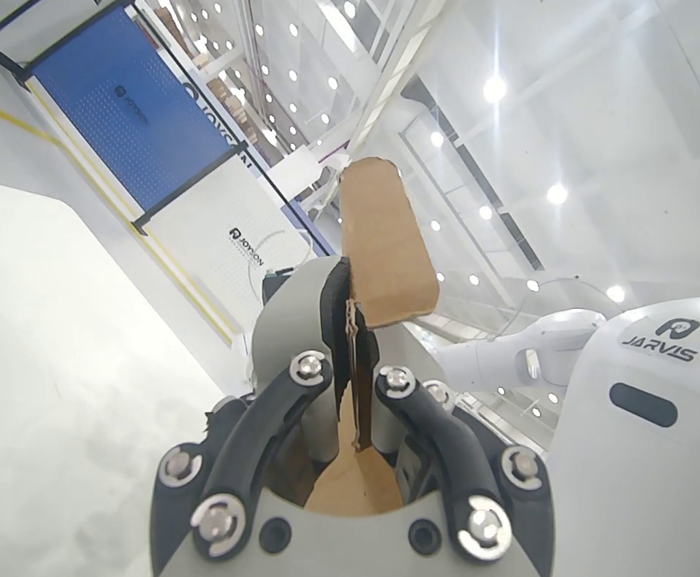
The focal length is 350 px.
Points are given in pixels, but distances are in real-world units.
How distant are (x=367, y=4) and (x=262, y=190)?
3302 mm

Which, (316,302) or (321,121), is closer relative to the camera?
(316,302)

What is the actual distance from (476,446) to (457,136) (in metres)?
5.38

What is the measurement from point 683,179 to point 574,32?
166.7 cm

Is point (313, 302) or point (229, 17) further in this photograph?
point (229, 17)

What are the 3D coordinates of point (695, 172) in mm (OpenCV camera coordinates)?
(3094, -1047, 2906)

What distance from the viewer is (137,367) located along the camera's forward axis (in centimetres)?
50.0

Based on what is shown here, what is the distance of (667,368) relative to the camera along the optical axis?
0.29 m

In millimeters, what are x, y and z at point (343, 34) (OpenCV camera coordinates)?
(-90, -3648, 4917)

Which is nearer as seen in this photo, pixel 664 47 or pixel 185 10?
pixel 664 47

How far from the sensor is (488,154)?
4.57 metres

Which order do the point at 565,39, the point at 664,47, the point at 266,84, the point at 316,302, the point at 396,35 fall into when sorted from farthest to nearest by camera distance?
the point at 266,84
the point at 396,35
the point at 565,39
the point at 664,47
the point at 316,302

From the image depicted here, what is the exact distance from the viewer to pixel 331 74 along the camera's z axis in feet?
19.71

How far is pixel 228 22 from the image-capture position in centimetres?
573.4

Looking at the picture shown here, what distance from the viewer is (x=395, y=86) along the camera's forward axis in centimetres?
517.9

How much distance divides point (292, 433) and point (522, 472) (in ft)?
0.16

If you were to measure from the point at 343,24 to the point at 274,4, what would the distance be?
136.2cm

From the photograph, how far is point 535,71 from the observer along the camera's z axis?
3.41m

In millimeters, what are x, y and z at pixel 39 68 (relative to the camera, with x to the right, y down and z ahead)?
(-2594, -1843, 2734)

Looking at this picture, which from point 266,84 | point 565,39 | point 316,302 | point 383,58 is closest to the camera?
point 316,302

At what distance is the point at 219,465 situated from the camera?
0.07m

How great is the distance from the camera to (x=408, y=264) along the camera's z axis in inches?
4.29

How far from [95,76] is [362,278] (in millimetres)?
3864
